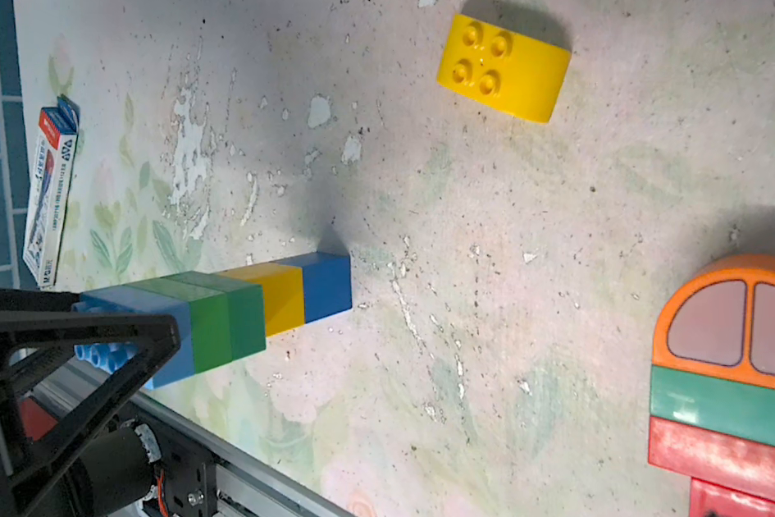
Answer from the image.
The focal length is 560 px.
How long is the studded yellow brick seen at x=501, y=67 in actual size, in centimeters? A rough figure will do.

6 centimeters.

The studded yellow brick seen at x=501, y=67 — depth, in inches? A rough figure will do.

10 inches.

